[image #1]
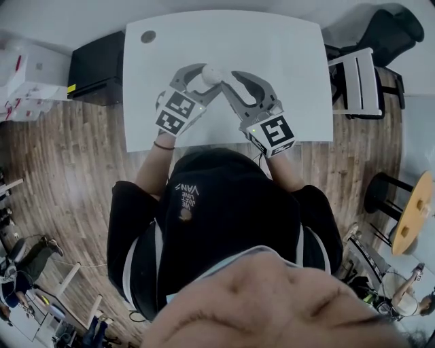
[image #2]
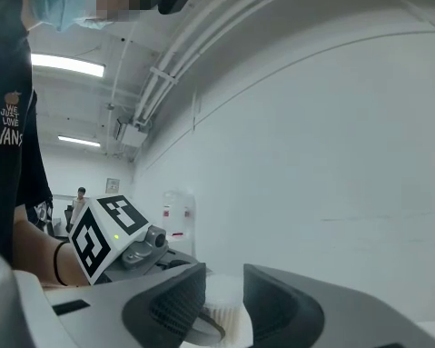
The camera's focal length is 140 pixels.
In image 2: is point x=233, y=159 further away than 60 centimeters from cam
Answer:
yes
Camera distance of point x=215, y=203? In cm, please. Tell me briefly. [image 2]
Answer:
About 107.1 centimeters.
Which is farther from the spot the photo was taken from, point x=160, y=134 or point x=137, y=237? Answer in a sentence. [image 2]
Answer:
My answer is point x=160, y=134.
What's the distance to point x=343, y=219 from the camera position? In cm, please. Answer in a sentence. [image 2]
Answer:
Its depth is about 44.6 centimeters.
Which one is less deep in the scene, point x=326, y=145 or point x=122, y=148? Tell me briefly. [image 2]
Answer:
Should be point x=326, y=145.
